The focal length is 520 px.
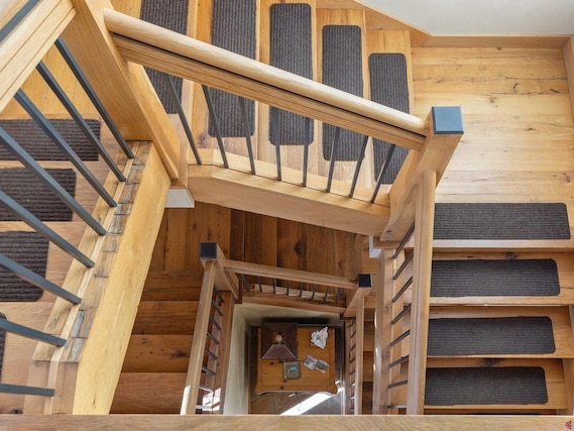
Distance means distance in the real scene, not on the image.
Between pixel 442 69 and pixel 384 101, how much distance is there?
51 cm

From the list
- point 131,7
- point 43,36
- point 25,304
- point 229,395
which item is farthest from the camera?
point 229,395

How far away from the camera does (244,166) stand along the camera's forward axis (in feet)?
6.80

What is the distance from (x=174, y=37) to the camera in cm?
134

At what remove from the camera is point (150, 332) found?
11.2 ft

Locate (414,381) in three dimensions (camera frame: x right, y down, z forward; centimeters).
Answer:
(46, 59, 184)

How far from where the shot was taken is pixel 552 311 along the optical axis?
279cm

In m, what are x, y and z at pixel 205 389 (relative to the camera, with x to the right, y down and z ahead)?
(-0.46, 0.98, 2.91)

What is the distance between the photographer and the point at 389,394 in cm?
255

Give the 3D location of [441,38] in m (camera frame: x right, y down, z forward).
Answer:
(0.95, -1.08, 3.16)

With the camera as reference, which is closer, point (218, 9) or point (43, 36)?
point (43, 36)

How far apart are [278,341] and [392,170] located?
2.74 meters

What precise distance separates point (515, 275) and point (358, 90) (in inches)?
50.9

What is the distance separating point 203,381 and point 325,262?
119cm

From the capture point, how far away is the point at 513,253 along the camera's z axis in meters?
2.74

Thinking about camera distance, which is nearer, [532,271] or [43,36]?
[43,36]

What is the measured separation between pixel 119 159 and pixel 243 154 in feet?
2.43

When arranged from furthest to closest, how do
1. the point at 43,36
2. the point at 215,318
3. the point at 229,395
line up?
the point at 229,395 → the point at 215,318 → the point at 43,36

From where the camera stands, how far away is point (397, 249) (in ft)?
7.64

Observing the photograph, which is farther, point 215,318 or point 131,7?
point 215,318

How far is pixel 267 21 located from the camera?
286 cm

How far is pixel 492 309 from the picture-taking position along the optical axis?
109 inches

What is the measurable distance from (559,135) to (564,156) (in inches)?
5.6
